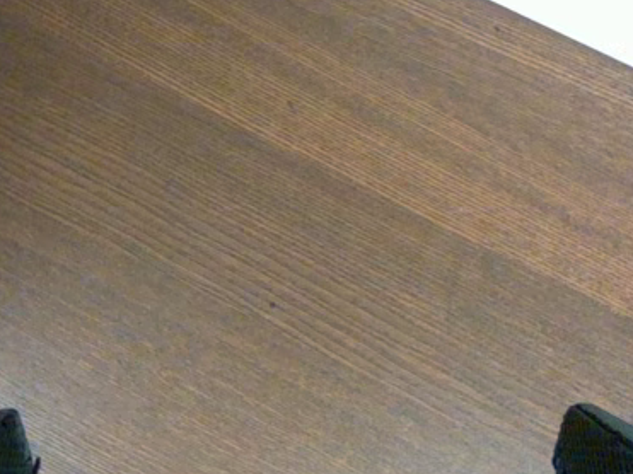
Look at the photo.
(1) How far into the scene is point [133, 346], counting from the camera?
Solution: Approximately 34.1 cm.
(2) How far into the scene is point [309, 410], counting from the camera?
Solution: Approximately 33.9 cm.
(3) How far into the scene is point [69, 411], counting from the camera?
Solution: Approximately 33.6 cm.
